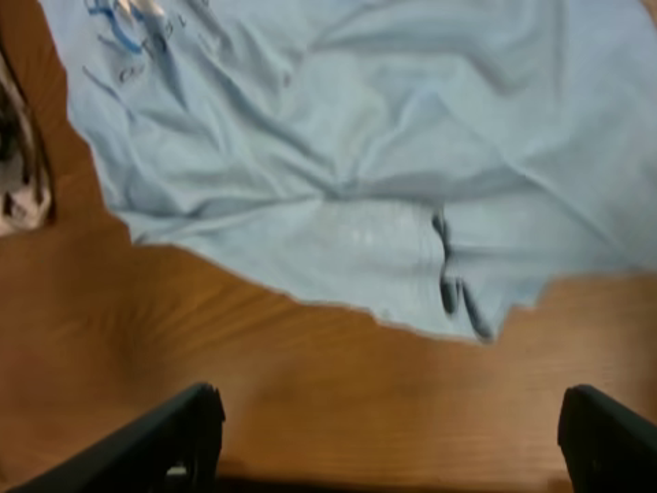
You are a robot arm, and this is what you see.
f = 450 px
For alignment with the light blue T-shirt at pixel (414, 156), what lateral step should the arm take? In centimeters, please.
I'd say 1.5 centimeters right.
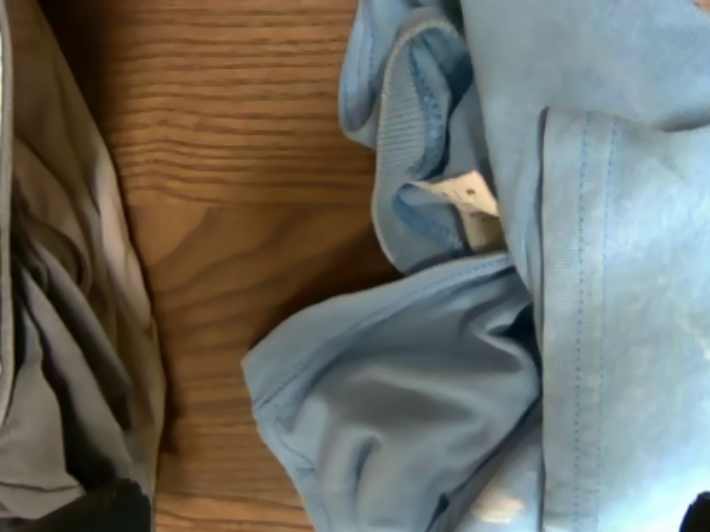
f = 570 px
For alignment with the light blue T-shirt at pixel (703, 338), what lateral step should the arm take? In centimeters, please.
I'd say 8.4 centimeters right.
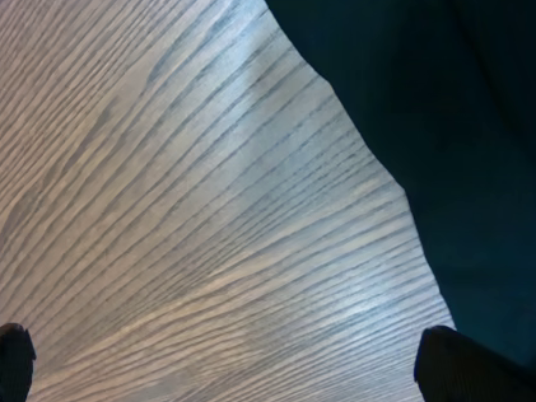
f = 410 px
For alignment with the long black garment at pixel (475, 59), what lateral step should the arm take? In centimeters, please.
I'd say 9.9 centimeters right.
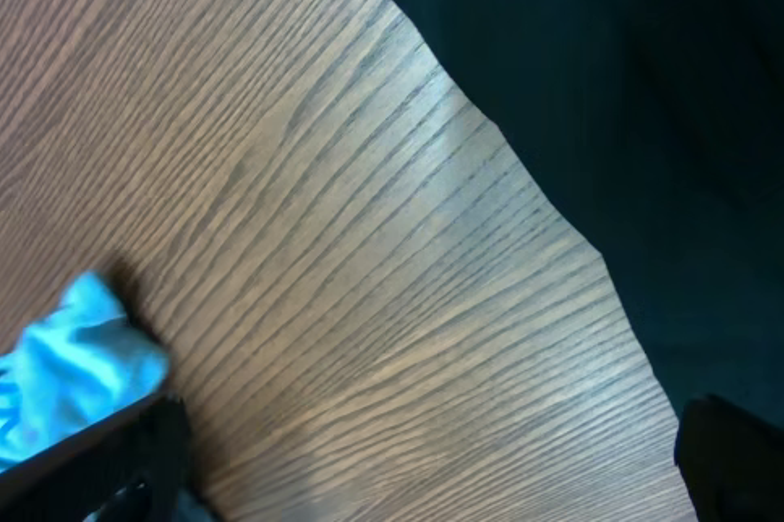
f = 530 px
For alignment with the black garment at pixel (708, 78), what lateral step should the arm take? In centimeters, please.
I'd say 8.9 centimeters right.
